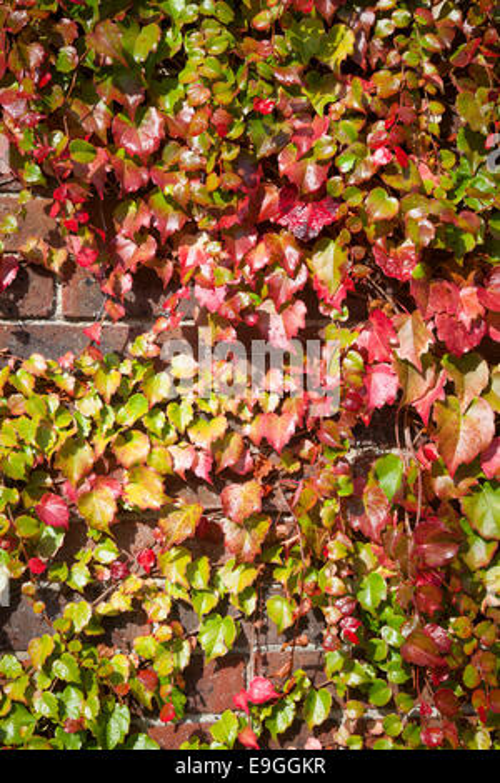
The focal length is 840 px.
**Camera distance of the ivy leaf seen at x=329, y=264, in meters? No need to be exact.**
1.4

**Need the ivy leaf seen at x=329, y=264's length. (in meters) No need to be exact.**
0.1

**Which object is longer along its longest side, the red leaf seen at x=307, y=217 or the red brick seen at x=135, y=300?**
red brick

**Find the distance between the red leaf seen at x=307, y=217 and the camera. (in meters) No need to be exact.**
1.4

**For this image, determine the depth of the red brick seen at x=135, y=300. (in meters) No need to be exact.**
1.4

